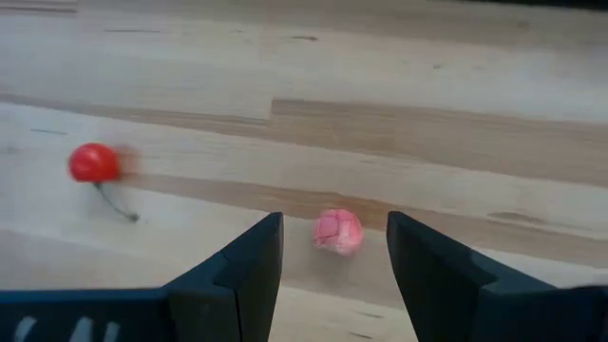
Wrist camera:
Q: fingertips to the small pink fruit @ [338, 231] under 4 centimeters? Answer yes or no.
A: No.
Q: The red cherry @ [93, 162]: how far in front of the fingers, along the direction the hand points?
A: 8.8 centimeters.
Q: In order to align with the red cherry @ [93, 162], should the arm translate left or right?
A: Left.
